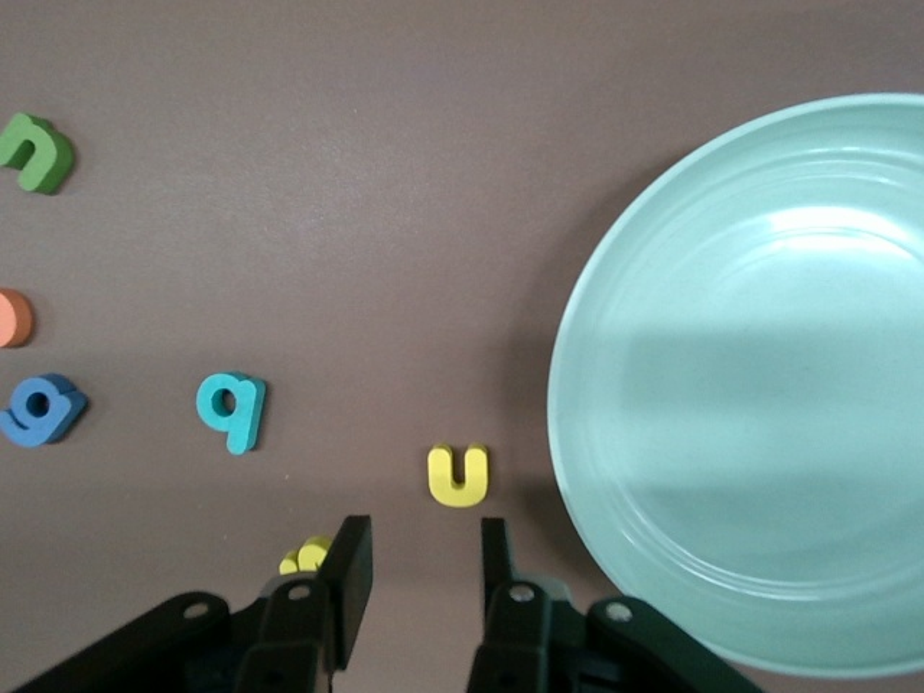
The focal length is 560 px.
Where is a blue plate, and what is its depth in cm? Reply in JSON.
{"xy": [737, 381], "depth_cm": 20.8}
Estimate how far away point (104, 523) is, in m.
0.25
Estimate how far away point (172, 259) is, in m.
0.23
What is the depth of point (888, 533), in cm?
21.0
